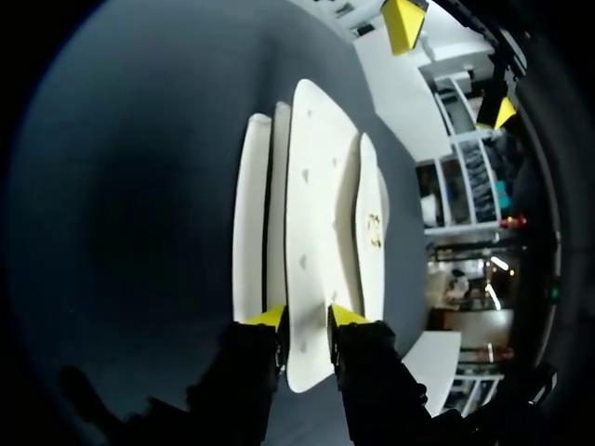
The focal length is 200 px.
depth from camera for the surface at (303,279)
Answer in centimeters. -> 10.3 cm.
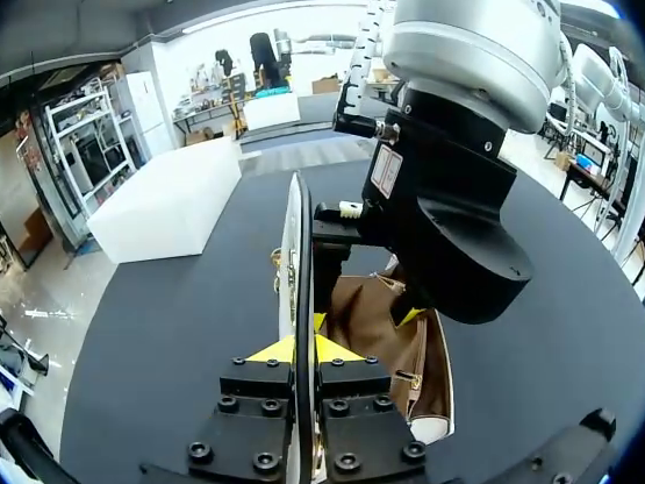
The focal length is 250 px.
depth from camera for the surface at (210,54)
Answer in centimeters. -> 369.1 cm.
